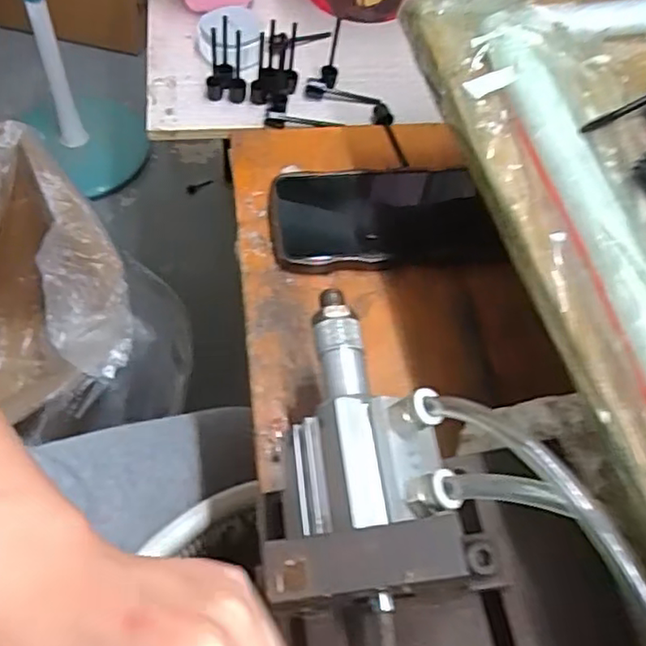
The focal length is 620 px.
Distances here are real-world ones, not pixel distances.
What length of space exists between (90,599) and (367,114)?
0.398 m

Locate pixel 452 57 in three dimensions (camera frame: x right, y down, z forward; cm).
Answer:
(7.0, -14.5, 32.5)

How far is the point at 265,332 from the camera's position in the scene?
1.257 feet

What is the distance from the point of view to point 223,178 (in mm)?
1325

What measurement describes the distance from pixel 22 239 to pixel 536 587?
891 millimetres

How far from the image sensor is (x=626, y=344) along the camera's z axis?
0.236 metres

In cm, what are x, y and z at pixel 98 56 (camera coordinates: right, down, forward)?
(-60.2, -71.4, 153.8)

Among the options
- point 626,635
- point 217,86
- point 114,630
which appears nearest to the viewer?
point 114,630

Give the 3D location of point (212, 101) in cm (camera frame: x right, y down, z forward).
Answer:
(-9.0, -18.0, 47.6)

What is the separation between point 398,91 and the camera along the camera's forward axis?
51.2cm

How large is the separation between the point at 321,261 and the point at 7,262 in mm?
738

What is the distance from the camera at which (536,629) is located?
0.277 m

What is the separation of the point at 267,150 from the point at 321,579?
1.045 feet

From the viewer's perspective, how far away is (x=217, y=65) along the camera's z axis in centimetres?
48.6

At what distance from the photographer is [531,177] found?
0.926 feet

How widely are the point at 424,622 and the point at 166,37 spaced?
0.477 meters

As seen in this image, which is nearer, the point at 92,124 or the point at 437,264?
the point at 437,264

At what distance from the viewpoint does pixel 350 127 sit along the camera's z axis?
47.8 cm

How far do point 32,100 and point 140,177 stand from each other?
489 millimetres

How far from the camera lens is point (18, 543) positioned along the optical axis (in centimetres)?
22.0

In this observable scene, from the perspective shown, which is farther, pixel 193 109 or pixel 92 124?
pixel 92 124

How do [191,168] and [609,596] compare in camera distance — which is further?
[191,168]

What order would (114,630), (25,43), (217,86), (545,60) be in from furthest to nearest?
(25,43)
(217,86)
(545,60)
(114,630)
